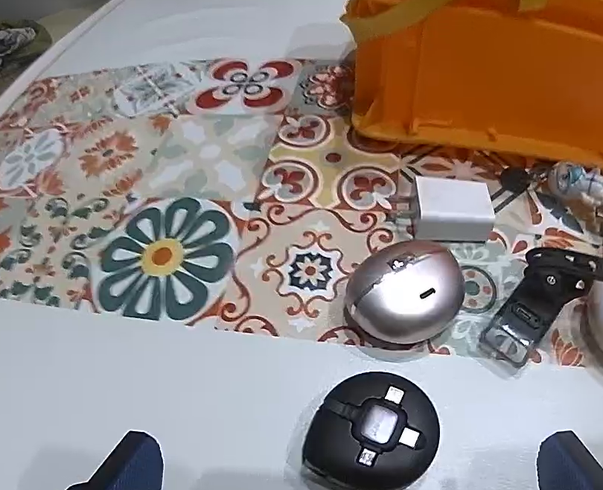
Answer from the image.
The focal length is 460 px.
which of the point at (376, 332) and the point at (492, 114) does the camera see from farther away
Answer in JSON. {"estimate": "point at (492, 114)"}
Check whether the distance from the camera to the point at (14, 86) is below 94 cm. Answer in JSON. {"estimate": true}
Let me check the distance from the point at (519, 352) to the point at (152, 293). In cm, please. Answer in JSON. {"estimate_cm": 20.5}
